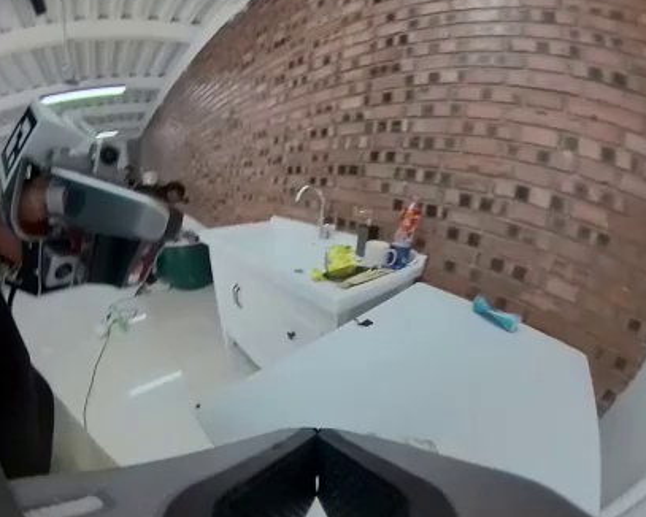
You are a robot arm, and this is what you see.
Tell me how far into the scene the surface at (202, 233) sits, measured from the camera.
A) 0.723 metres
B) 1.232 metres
B)
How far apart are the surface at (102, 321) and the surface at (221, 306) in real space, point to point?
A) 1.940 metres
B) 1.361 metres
B)
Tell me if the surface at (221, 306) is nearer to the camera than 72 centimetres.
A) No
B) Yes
A)
